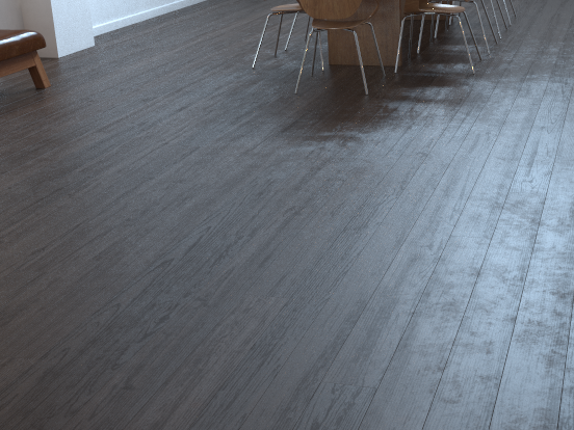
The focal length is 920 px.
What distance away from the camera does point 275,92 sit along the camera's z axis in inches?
259

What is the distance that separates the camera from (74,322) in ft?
11.0

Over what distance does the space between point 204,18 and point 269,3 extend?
4.00 ft

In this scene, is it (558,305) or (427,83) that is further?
(427,83)

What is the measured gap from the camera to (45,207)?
4.54m

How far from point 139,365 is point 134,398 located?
20 centimetres

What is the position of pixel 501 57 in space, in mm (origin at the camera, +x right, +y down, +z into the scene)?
(1758, -1293, 7404)

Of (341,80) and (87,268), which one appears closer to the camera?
(87,268)

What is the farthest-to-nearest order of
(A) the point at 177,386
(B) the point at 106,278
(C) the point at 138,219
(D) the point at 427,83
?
(D) the point at 427,83, (C) the point at 138,219, (B) the point at 106,278, (A) the point at 177,386

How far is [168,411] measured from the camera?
2759 mm

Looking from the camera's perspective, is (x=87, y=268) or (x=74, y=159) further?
(x=74, y=159)

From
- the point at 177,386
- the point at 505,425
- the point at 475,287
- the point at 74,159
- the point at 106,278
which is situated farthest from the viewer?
the point at 74,159

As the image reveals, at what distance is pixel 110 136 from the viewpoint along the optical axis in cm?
570

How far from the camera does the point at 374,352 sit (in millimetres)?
2992

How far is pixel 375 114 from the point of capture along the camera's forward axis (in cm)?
587

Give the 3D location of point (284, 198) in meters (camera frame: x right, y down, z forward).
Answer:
(-0.01, -0.08, 4.45)

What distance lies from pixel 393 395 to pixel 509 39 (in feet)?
19.8

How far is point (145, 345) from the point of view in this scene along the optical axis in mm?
3155

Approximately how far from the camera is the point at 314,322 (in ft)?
10.6

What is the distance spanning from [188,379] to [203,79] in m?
4.51

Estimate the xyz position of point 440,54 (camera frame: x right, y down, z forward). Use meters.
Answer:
(1.29, -1.35, 7.65)

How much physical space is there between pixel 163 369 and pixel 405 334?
79 centimetres

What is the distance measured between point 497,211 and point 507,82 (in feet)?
8.80
